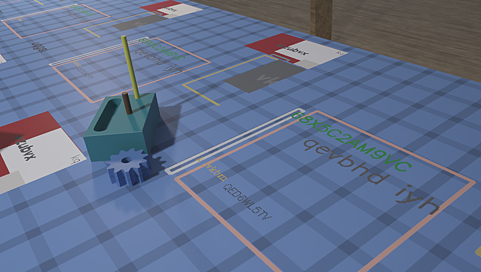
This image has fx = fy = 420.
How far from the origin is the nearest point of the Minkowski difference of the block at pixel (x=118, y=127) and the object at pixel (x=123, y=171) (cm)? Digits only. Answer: 0.6
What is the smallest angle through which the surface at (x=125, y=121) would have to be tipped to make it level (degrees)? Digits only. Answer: 0
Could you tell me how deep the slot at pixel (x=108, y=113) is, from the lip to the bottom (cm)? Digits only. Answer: 0.8
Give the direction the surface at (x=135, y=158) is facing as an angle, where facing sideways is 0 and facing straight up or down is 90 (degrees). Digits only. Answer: 89
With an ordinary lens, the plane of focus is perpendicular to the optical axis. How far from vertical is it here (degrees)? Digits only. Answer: 31
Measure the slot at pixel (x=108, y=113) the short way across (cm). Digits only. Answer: 1.2
